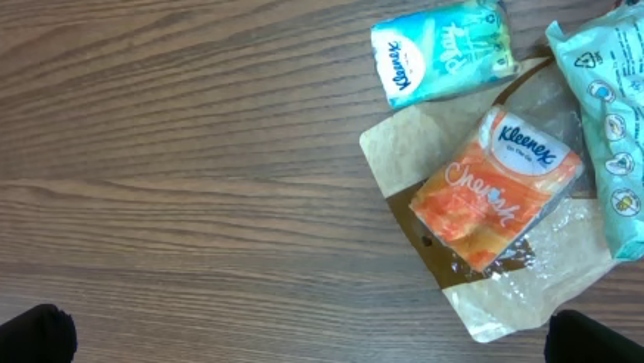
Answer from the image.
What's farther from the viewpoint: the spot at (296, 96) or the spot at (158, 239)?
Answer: The spot at (158, 239).
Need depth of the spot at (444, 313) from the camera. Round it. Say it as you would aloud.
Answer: Thirty-two centimetres.
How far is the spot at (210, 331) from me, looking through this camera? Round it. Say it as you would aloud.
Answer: Thirty-seven centimetres.
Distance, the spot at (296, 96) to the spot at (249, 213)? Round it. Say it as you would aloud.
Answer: Nine centimetres.
